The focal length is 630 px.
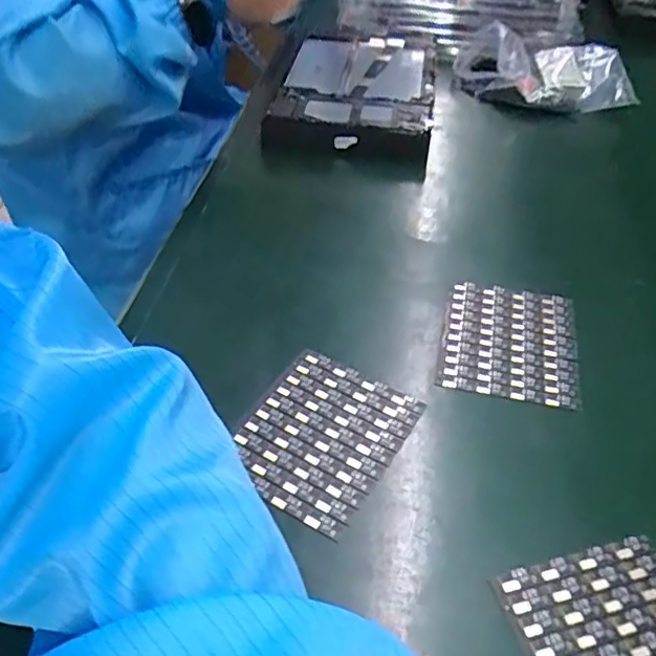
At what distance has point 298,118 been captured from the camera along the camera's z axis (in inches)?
23.06

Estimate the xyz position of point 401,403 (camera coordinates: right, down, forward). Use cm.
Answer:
(4.2, 4.3, 36.0)

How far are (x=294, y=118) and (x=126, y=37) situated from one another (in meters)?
0.161

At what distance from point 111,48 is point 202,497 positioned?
41.7 cm

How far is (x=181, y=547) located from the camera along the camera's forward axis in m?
0.221

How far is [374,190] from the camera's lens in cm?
55.7

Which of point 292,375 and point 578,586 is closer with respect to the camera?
point 578,586

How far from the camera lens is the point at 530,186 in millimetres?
715

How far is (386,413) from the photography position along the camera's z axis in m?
0.355

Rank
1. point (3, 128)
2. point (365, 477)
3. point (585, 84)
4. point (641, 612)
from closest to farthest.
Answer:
point (641, 612), point (365, 477), point (3, 128), point (585, 84)

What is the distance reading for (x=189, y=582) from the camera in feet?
0.691

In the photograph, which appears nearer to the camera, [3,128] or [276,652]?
[276,652]

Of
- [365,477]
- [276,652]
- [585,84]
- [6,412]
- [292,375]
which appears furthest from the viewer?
[585,84]

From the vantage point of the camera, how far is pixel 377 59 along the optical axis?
662 mm

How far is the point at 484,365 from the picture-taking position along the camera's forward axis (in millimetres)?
382

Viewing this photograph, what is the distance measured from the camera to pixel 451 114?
67.8 centimetres

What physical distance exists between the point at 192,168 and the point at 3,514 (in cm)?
53.4

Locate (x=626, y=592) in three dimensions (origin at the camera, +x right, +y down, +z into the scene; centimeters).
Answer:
(13.5, 12.0, 28.5)

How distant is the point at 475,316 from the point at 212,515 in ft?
0.792

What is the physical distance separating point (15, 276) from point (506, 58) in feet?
1.742

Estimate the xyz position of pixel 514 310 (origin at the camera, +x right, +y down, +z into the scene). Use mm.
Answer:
(123, -11, 416)

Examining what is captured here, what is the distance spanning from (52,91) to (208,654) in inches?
17.67

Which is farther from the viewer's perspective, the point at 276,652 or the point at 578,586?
the point at 578,586
